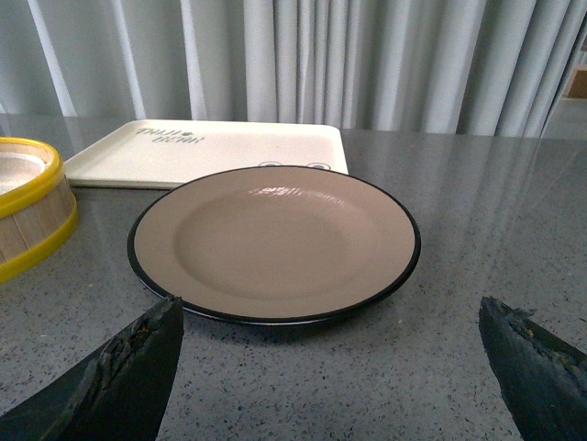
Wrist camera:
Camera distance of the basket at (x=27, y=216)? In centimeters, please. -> Approx. 30.5 cm.
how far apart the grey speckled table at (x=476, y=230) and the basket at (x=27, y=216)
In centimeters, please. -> Approx. 42.5 cm.
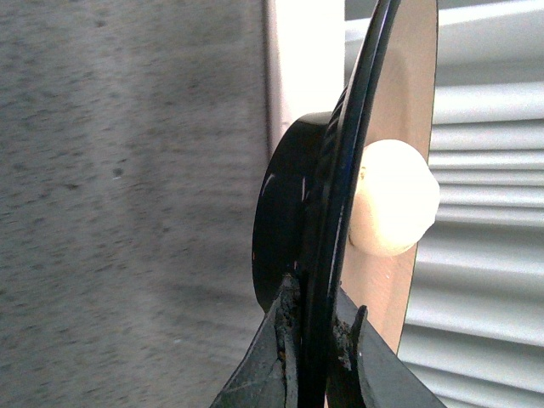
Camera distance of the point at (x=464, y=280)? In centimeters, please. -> Approx. 55.1 cm.
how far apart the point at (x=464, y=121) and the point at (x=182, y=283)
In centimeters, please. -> Approx. 47.0 cm.
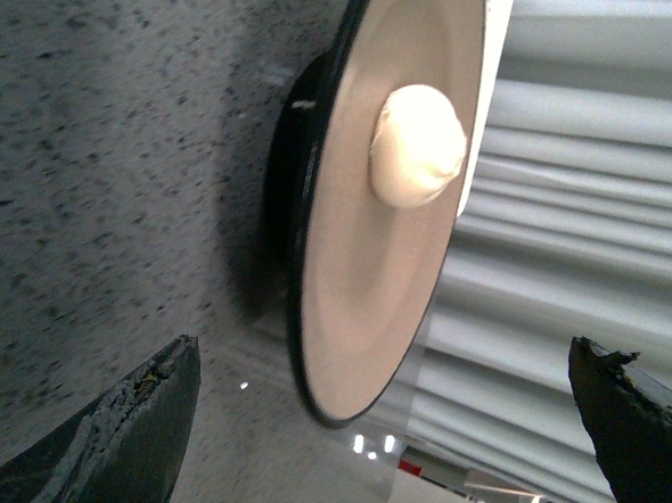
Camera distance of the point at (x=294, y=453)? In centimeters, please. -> Approx. 28.7 cm.
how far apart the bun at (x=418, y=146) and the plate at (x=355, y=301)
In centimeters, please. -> Approx. 8.7 cm.
